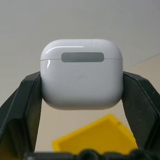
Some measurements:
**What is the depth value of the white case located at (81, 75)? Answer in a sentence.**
Judging by eye, the white case located at (81, 75) is 0.09m from the camera.

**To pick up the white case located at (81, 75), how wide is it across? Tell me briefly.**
The white case located at (81, 75) has a width of 0.05m.

